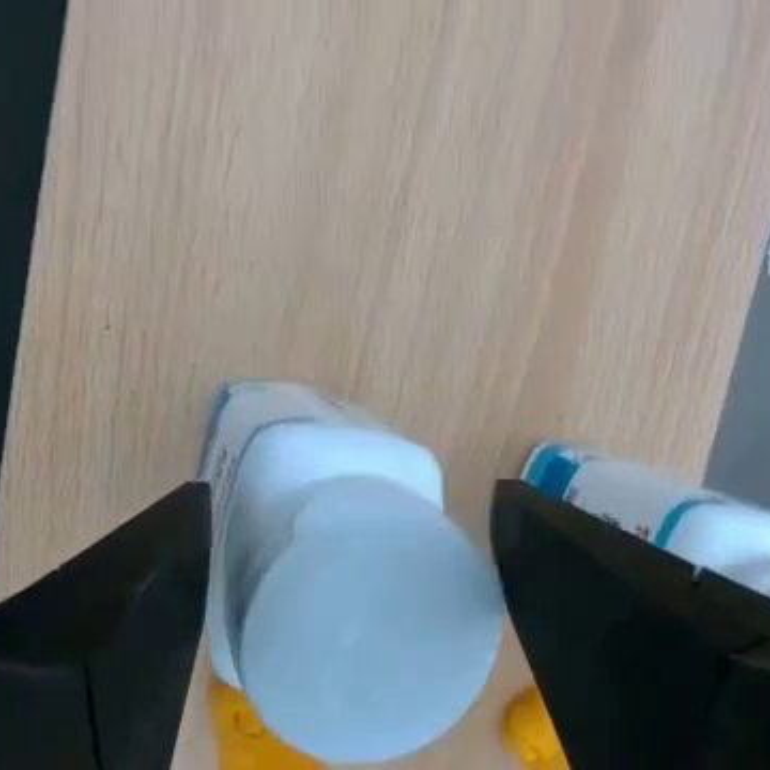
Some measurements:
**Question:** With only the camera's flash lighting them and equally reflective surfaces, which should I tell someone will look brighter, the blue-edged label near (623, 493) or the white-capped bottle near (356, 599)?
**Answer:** The white-capped bottle.

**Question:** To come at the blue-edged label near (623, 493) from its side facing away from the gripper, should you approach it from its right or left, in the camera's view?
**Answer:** Right.

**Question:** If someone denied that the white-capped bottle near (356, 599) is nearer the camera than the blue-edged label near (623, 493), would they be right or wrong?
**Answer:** Wrong.

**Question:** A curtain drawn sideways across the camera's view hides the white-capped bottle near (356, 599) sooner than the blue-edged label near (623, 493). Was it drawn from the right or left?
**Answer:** Left.

